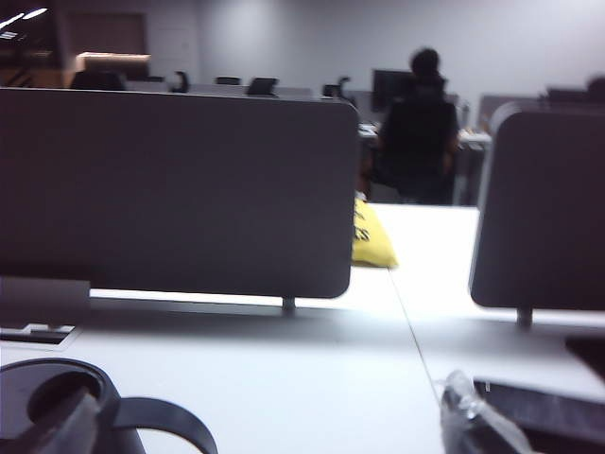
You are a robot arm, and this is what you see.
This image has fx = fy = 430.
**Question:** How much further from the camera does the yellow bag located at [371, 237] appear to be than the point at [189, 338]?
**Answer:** 0.29 m

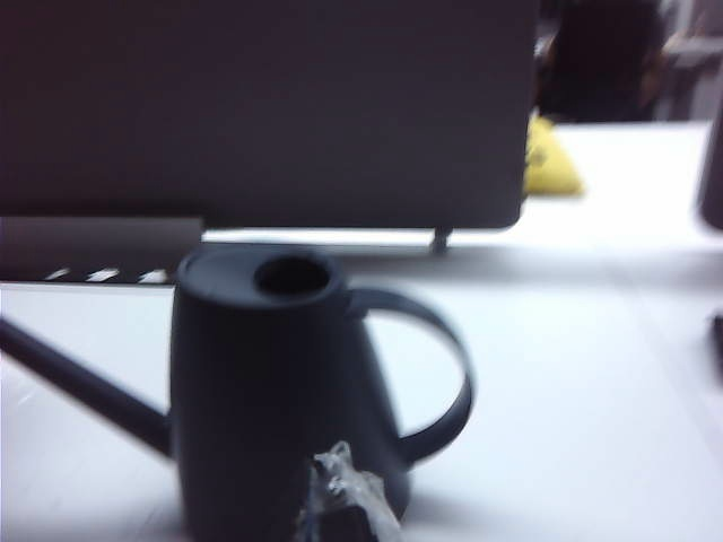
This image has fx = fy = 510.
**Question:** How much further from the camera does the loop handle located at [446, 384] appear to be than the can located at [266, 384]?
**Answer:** 0.19 m

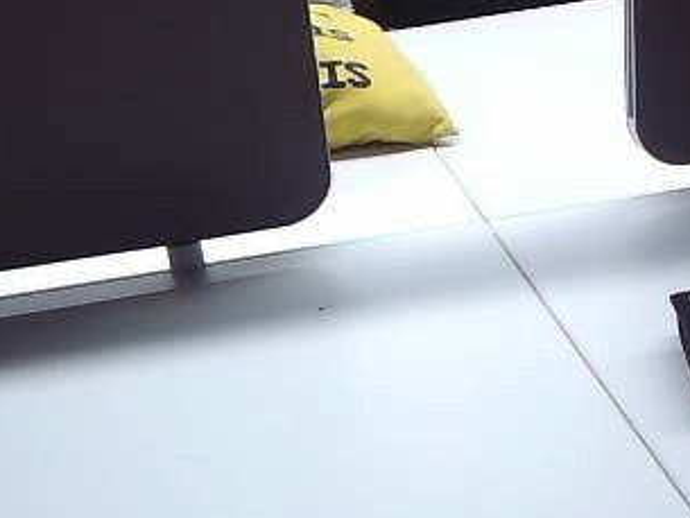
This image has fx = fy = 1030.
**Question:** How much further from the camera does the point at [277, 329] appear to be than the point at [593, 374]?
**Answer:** 0.09 m

